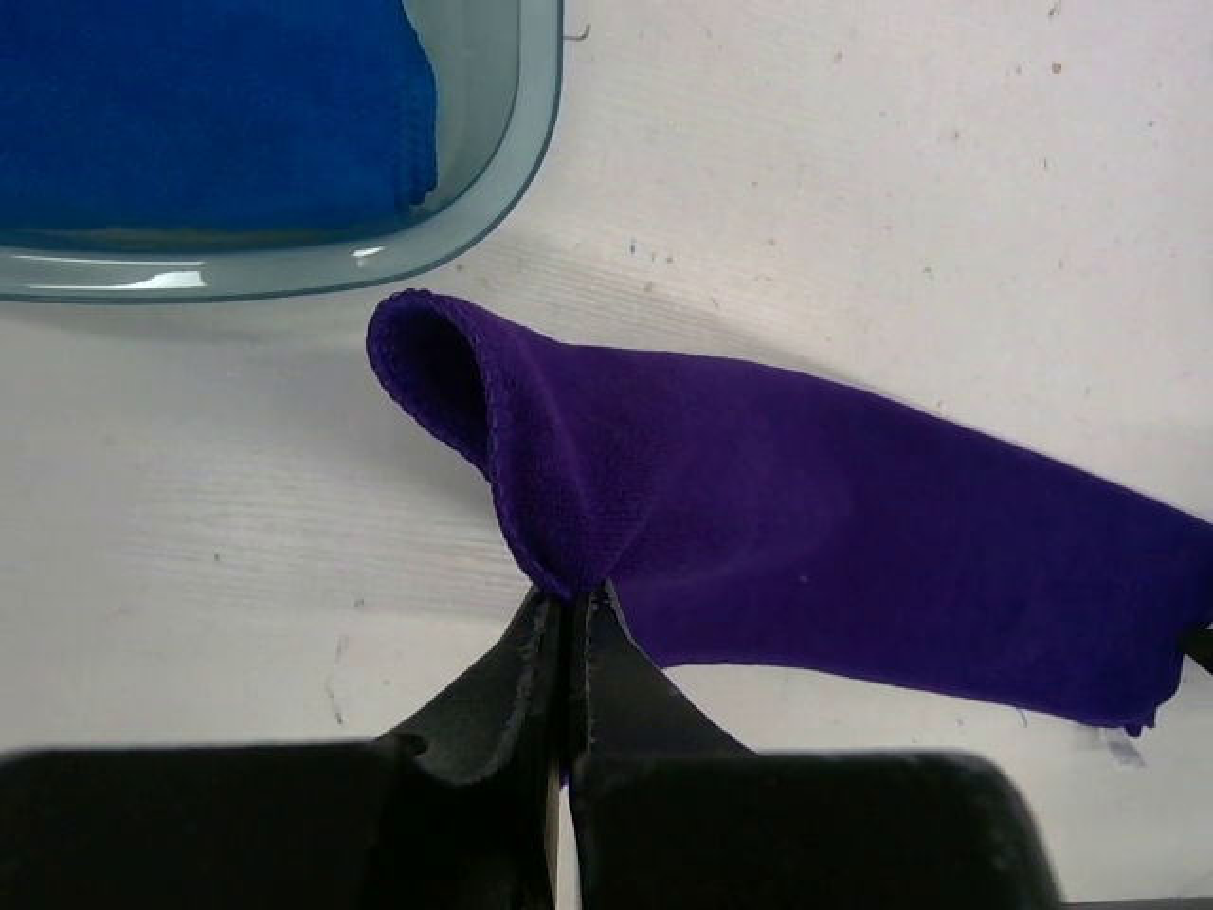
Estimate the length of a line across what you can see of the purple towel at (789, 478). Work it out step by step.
Real size ≈ 14.8 cm
Opposite edges: (749, 662), (812, 377)
Apparent size = √((812 - 749)² + (662 - 377)²) = 292 px
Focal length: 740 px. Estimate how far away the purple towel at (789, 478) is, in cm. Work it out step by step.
Depth = focal length · real size / apparent size = 740 · 14.8 / 292 = 37.5 cm
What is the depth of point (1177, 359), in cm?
43.6
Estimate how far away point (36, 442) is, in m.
0.28
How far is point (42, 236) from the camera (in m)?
0.22
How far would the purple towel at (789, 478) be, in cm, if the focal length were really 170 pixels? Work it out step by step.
Depth = focal length · real size / apparent size = 170 · 14.8 / 292 = 8.6 cm
